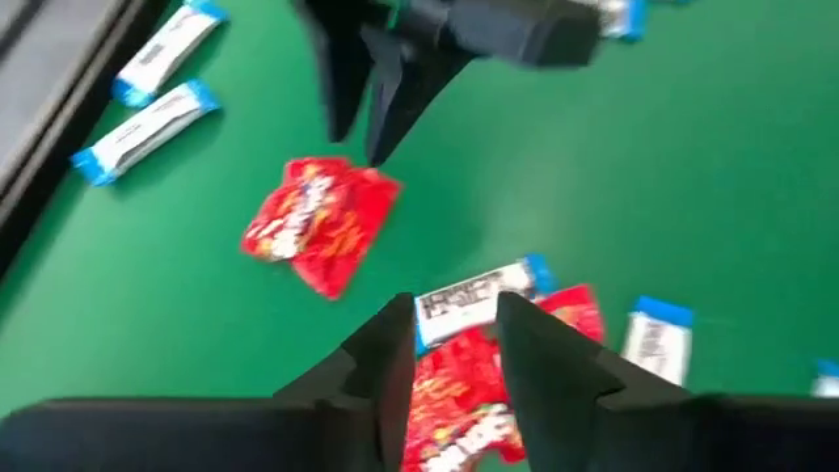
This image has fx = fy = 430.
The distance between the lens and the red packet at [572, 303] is 23.9 centimeters.
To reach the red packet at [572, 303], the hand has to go right.
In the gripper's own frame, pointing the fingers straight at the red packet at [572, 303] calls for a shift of 7.4 centimeters to the right and 6.0 centimeters down.
